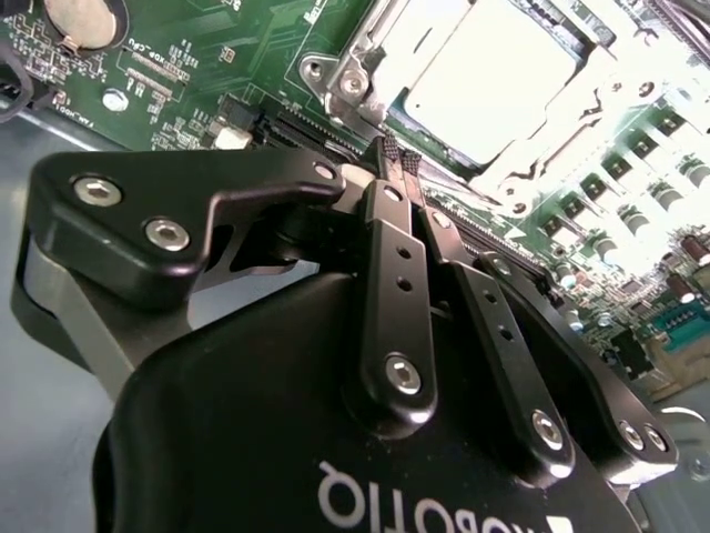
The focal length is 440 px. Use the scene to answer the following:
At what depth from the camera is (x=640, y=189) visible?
165mm

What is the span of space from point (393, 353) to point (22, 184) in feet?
0.42

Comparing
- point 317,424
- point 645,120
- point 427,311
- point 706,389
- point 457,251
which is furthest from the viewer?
point 706,389

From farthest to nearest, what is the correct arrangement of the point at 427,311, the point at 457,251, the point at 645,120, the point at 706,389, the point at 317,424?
1. the point at 706,389
2. the point at 645,120
3. the point at 457,251
4. the point at 427,311
5. the point at 317,424

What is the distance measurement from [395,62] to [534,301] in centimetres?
8.1

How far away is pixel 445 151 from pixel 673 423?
152 mm

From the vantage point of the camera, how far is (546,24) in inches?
5.02

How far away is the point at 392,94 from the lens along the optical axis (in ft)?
0.45

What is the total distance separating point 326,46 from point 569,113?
0.08 meters

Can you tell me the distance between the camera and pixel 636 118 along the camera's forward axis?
14.9cm

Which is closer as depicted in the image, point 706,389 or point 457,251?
point 457,251

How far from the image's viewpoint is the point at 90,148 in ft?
0.50

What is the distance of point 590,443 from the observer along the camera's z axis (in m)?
0.09

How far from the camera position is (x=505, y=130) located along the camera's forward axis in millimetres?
145

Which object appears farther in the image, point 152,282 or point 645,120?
point 645,120

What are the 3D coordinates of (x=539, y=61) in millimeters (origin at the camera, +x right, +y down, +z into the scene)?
(56, -61, 131)

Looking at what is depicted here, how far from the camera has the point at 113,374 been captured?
2.70 inches

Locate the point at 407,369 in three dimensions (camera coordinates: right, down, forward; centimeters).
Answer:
(0.9, 1.7, 7.2)

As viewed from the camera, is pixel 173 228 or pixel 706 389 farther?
pixel 706 389

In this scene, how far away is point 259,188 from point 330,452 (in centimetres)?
5.9

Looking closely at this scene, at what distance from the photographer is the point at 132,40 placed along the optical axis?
0.446 ft

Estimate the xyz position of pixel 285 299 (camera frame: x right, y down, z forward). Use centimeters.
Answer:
(-1.3, 0.7, 8.4)
